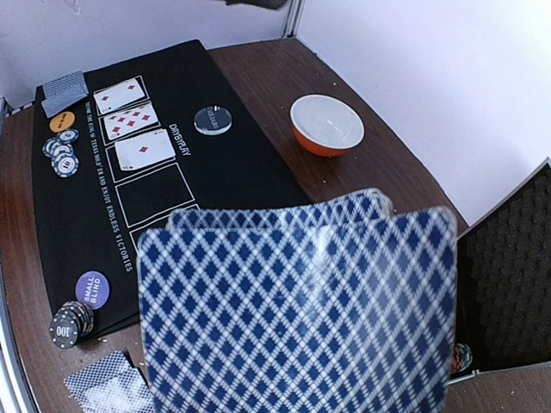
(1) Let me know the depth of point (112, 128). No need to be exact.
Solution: around 0.40 m
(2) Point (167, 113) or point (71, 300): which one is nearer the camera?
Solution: point (71, 300)
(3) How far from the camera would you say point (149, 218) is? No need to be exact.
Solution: around 0.35 m
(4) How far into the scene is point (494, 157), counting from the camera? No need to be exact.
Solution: around 0.38 m
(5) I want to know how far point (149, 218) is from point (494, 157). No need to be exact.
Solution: around 0.53 m
